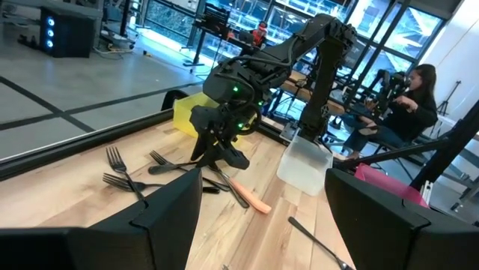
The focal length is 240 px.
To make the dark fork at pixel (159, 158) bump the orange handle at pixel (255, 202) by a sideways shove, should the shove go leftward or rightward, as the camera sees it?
rightward
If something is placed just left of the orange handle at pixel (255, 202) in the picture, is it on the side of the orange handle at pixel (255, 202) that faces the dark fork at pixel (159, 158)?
yes
